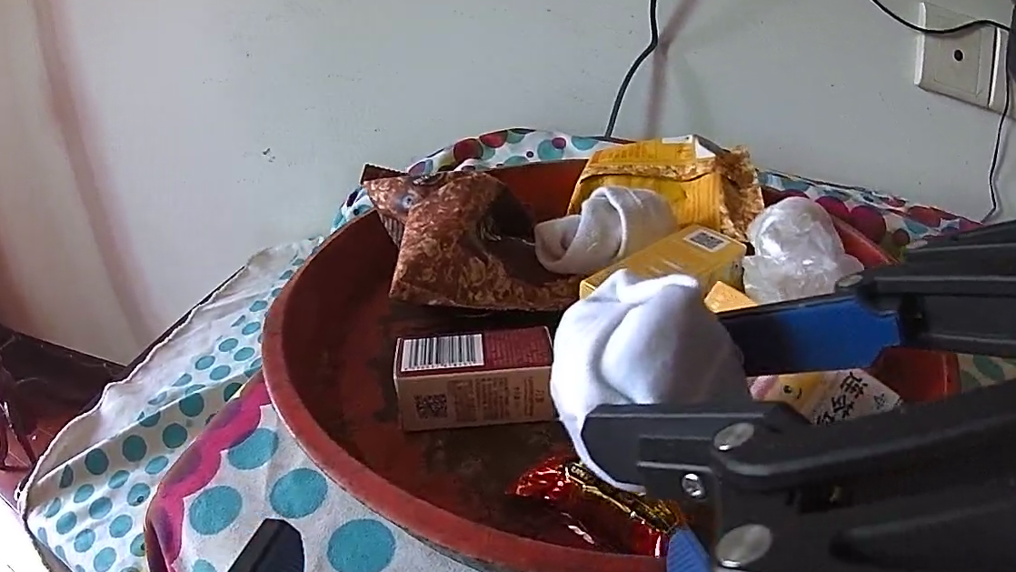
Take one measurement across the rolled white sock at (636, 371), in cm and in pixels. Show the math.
True size ~ 4.5 cm
Edge pixels: (567, 432), (707, 309)
Size in the image = sqrt((707 - 567)**2 + (432 - 309)**2) = 186 px
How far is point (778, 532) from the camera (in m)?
0.059
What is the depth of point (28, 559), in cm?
85.3
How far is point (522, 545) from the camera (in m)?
0.139
